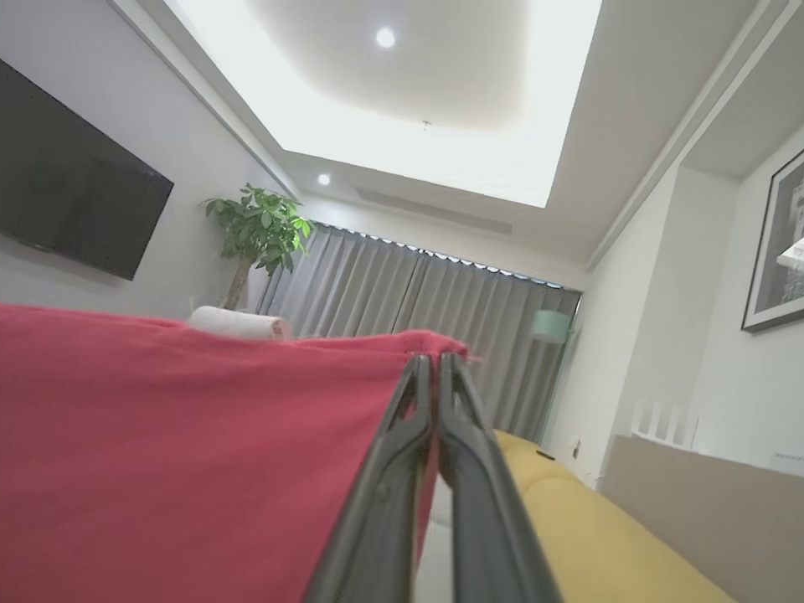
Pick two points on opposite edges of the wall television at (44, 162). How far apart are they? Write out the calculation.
Actual size: about 69.9 cm
Edge pixels: (5, 236), (73, 111)
Size in the image = sqrt((73 - 5)^2 + (236 - 111)^2) = 142 px
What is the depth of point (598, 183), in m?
2.533
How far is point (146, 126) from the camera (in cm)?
244.2
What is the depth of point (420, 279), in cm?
389.7
